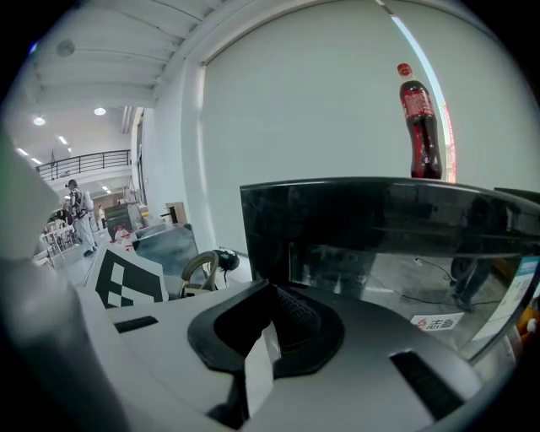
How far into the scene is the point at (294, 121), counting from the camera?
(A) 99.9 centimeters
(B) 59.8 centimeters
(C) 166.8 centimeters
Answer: B
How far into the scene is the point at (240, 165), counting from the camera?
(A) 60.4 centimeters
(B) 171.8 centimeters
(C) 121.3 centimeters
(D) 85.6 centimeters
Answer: D
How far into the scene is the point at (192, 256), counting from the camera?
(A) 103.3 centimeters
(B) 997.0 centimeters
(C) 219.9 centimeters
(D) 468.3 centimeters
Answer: A
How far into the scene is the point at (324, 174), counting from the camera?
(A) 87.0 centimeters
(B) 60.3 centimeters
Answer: B
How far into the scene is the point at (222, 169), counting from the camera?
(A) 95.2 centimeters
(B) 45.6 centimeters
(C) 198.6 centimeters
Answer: A
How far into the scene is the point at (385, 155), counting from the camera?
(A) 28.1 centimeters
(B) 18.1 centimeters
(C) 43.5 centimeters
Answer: C
